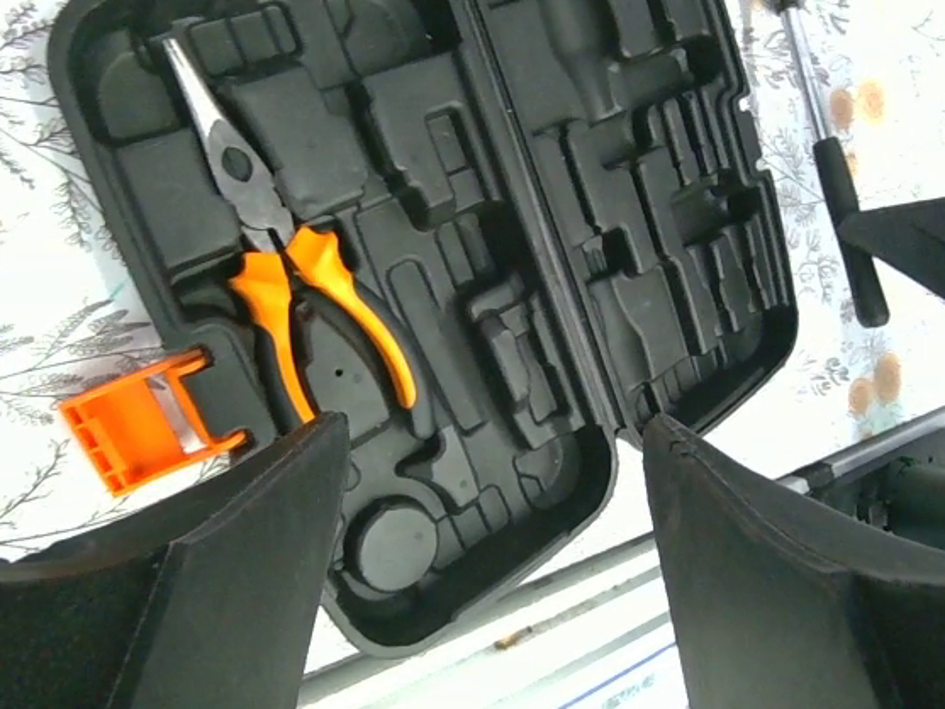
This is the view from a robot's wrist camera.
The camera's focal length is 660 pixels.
right or left: where does the black case at [523, 139] have to go to get to the orange latch at [129, 433]? -> left
From the camera's view, does the pliers at [243, 175] sit to the right or to the left of the black case at [523, 139]? -> left
The pliers at [243, 175] remains still. In the picture, must the orange latch at [129, 433] travel down or up to get to it? -> up
In the image, should the orange latch at [129, 433] move up or down to reach the black case at [523, 139]? -> up
